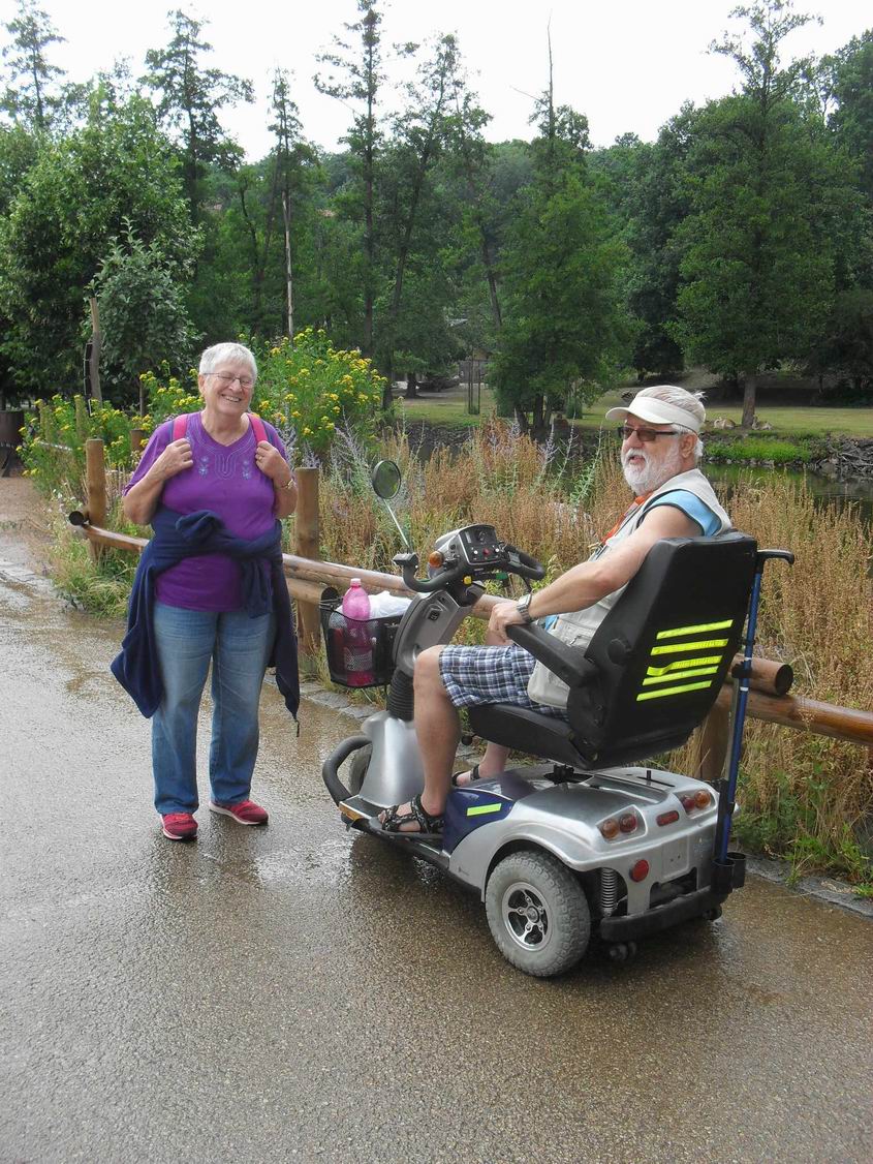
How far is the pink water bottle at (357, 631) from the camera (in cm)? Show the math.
Edges: (354, 578), (359, 687)
Physical size ≈ 39.7 cm
Size in pixels = √((359 − 354)² + (687 − 578)²) = 109 px
Focal length ≈ 1110 px
Distance from the camera = focal length × physical size ÷ size in pixels = 1110 × 39.7 ÷ 109 = 404.3 cm
